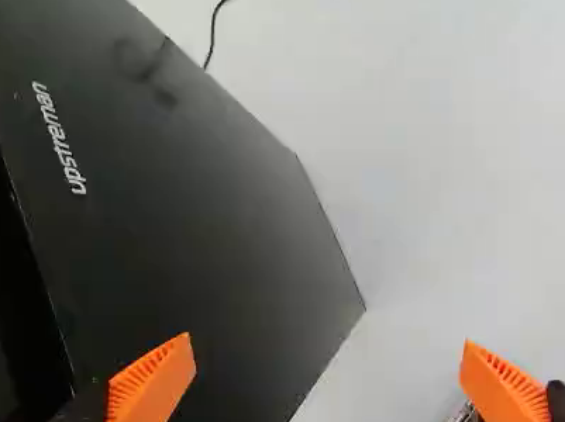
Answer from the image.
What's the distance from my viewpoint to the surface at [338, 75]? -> That's 38.2 inches.
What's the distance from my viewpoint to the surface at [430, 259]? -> That's 32.1 inches.
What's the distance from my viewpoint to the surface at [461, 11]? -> That's 34.7 inches.
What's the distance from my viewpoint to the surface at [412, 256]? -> That's 32.7 inches.
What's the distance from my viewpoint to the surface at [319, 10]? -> That's 39.9 inches.
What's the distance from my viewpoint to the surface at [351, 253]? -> That's 34.6 inches.
